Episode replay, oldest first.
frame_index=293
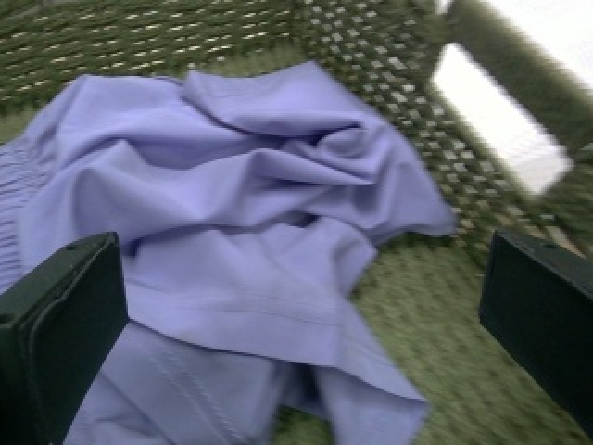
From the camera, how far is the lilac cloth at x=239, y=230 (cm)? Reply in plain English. 18.8 cm from the camera.
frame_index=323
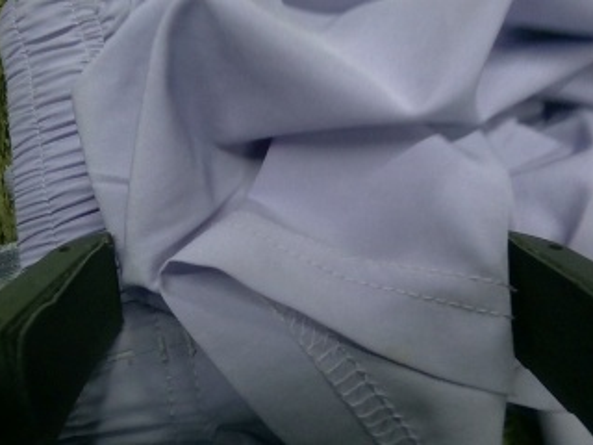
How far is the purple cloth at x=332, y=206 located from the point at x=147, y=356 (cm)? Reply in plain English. I get 5.3 cm.
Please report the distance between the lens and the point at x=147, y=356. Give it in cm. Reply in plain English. Estimated at 8.8 cm.
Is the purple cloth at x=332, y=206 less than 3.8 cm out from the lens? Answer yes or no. no
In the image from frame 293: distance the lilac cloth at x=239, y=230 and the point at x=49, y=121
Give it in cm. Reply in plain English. Close to 13.7 cm.
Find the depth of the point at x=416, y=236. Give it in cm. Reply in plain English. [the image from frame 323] Approximately 8.4 cm.
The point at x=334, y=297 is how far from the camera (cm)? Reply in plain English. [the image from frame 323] It's 8.2 cm away.
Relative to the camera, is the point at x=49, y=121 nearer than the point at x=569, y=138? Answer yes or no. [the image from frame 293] no
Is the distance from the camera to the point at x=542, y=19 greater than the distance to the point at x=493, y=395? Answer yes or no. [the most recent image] yes
